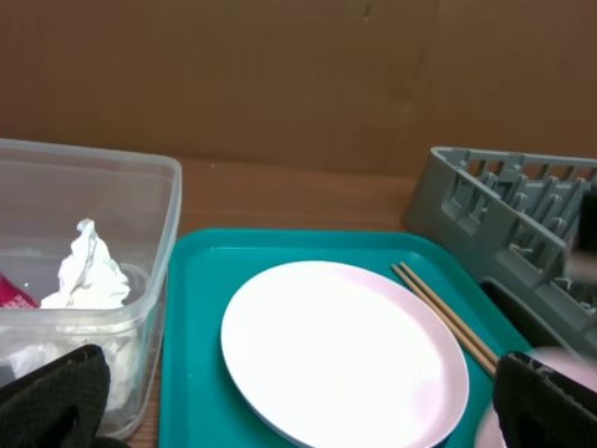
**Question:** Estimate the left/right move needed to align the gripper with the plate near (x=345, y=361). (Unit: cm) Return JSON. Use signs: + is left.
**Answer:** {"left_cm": -3.3}

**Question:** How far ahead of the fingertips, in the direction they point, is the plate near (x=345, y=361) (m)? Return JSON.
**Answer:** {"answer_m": 0.161}

